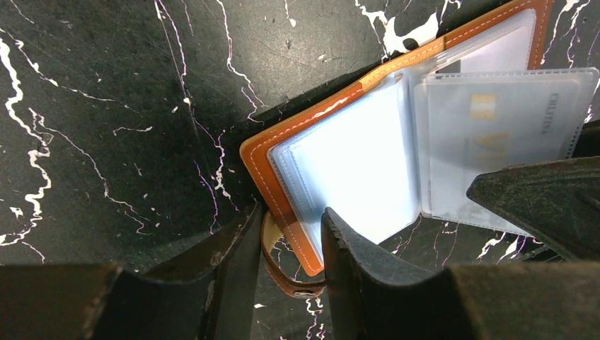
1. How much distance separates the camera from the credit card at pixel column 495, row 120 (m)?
0.124 m.
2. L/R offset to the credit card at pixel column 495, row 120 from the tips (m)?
Right: 0.085 m.
